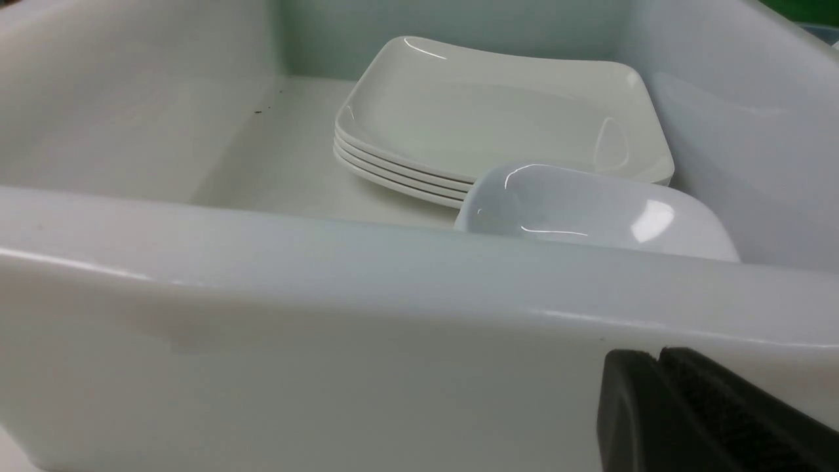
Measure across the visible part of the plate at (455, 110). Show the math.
Real span ≈ 23.8 cm
Edges: (347, 97), (665, 138)
Span in the image = √((665 - 347)² + (138 - 97)²) = 321 px
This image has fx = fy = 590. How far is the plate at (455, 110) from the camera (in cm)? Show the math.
Distance from the camera = focal length · real span / span in the image = 590 · 23.8 / 321 = 43.7 cm
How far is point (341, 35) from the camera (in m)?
0.55
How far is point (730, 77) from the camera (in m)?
0.37
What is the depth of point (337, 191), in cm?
42.0
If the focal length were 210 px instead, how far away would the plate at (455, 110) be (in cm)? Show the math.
Distance from the camera = focal length · real span / span in the image = 210 · 23.8 / 321 = 15.6 cm
